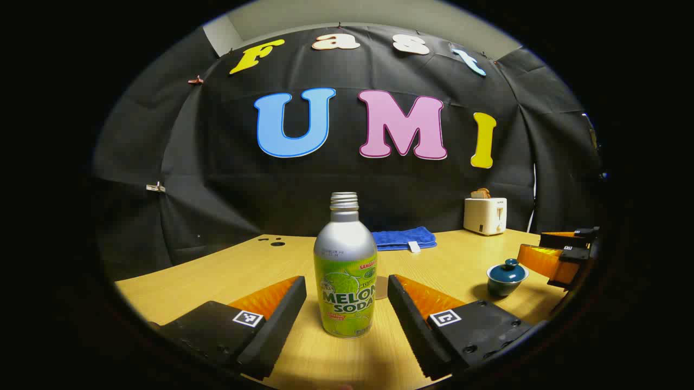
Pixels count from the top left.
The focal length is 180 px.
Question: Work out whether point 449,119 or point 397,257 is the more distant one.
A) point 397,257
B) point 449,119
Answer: B)

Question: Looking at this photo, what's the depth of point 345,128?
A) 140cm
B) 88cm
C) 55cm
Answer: C)

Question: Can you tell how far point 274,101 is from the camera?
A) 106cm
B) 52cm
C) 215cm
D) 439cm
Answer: B)

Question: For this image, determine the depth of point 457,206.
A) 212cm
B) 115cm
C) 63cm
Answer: C)

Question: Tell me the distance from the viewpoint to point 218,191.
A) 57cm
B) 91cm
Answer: A)

